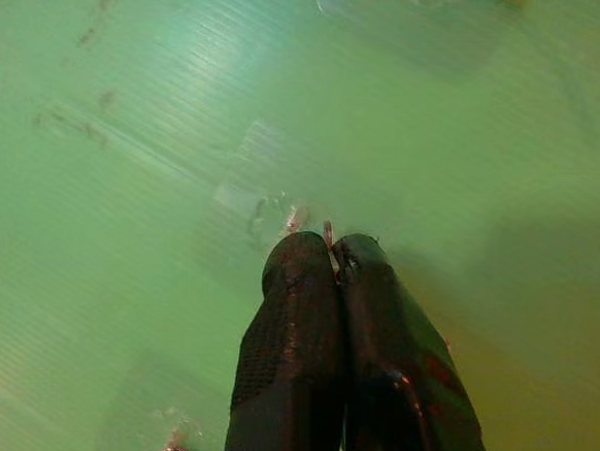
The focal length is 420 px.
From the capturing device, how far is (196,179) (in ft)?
0.485

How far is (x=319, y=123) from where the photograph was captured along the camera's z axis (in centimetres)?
13.7

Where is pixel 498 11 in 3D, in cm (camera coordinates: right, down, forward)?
(5.9, -6.3, 12.3)

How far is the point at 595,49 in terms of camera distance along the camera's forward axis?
0.120 m

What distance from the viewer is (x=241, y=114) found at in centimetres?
14.2

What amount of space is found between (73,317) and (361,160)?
0.397 ft

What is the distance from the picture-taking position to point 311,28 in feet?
0.443

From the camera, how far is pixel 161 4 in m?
0.144

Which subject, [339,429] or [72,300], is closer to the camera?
[339,429]

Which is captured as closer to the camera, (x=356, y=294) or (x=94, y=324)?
(x=356, y=294)

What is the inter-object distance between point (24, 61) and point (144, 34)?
0.165 feet

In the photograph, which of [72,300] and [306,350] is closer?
[306,350]

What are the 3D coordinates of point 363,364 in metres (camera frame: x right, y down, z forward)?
(0.009, 0.020, 0.061)

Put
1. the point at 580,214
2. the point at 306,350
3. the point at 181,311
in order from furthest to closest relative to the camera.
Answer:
the point at 181,311 → the point at 580,214 → the point at 306,350

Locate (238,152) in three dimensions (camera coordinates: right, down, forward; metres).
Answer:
(-0.021, -0.025, 0.144)

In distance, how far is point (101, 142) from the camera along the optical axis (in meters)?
0.154

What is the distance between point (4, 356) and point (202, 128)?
12.0 cm

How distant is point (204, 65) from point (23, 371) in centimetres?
13.7

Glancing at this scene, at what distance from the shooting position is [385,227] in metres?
0.136

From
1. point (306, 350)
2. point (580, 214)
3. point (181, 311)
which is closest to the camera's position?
point (306, 350)

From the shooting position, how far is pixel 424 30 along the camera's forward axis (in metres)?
0.128

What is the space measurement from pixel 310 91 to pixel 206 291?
7.8 centimetres

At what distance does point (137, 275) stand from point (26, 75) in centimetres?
8.6
